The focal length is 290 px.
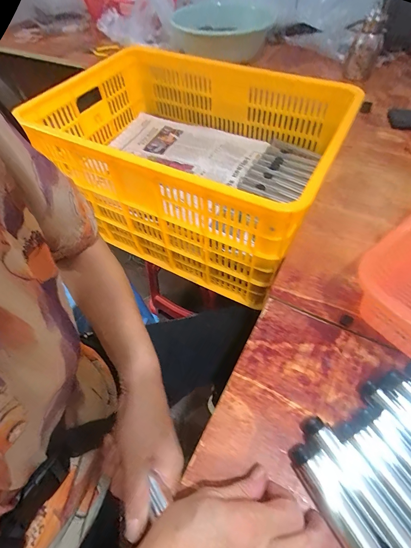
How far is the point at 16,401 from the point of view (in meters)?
0.186

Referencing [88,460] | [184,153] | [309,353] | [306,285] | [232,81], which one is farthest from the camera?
[184,153]

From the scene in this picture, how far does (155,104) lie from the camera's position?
81.5 cm

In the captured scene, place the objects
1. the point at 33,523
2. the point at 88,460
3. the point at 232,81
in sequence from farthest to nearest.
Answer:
the point at 232,81 → the point at 88,460 → the point at 33,523

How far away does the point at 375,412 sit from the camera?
0.955ft

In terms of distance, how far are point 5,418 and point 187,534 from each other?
15.6 centimetres

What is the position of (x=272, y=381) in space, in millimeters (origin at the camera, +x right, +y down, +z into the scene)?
(77, 125, 331)

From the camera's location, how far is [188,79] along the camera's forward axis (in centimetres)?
71.5

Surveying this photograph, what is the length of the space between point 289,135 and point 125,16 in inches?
28.35

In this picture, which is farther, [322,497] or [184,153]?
[184,153]

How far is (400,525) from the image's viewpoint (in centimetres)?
24.3

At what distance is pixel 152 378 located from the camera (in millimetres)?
289

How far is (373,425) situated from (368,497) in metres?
0.061

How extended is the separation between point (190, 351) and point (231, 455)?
0.662m

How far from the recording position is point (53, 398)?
23.7 cm

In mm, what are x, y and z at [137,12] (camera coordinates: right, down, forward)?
(-212, -816, 891)

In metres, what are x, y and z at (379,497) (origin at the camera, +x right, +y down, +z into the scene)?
(0.156, 0.200, 0.255)

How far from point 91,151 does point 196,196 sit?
0.732 ft

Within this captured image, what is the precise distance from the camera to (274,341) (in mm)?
359

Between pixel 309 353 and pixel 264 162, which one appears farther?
pixel 264 162

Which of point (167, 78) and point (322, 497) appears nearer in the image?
point (322, 497)

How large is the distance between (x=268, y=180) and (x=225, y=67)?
0.855 feet

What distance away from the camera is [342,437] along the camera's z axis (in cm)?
28.2
